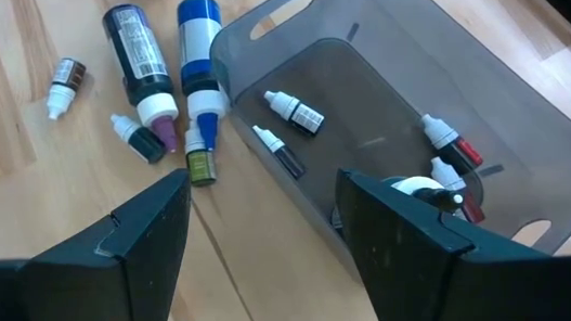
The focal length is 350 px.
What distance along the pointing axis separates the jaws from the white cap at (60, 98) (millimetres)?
Around 164mm.

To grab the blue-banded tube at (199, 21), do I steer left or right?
Left.

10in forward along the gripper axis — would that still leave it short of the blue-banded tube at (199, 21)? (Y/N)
N.

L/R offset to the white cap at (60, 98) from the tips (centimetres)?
Left by 14.7cm.

